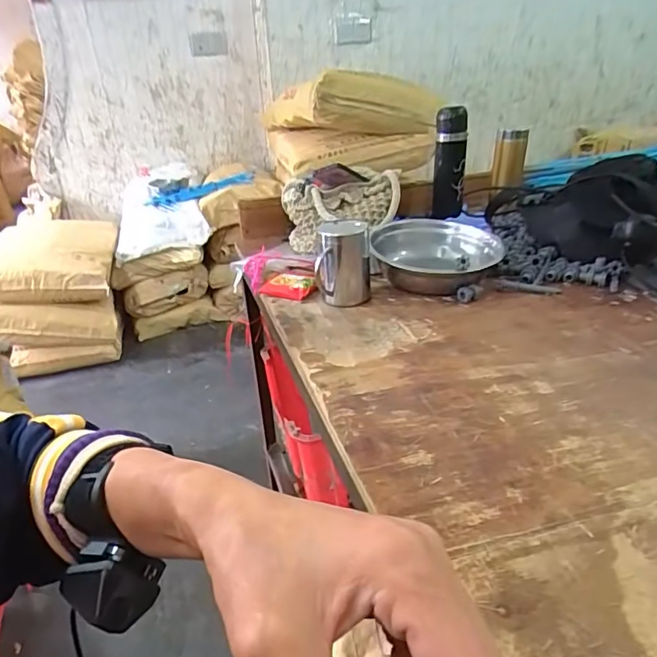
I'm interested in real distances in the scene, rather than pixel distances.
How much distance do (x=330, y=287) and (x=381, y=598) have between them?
2.446 ft

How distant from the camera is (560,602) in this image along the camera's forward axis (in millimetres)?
366

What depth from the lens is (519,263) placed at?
94.4 cm

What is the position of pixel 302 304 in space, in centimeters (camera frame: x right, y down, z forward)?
(-4.5, -4.0, 86.8)

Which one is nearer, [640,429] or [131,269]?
[640,429]

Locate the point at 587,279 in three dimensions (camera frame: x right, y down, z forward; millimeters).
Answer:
(422, -79, 879)

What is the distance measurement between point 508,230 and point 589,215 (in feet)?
0.798

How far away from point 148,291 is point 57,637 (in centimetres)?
182.9

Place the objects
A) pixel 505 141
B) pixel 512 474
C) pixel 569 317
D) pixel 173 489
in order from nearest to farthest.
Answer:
1. pixel 173 489
2. pixel 512 474
3. pixel 569 317
4. pixel 505 141

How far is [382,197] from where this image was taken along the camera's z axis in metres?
1.090

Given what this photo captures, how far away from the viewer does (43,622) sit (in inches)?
48.65

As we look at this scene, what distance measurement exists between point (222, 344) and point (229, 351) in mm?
50

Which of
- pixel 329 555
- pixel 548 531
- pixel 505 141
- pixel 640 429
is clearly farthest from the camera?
pixel 505 141

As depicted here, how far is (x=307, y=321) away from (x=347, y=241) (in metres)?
0.139

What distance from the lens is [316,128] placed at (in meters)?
2.311

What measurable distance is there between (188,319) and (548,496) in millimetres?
2559

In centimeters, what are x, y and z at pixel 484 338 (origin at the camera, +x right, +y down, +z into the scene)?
(21.2, 1.5, 72.5)

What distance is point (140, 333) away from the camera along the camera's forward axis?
2784mm

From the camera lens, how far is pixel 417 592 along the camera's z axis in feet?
0.495

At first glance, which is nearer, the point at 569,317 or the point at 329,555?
the point at 329,555

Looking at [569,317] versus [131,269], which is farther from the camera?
[131,269]

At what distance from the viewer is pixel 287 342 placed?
2.510 ft

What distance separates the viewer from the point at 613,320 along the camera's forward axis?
76.3 centimetres
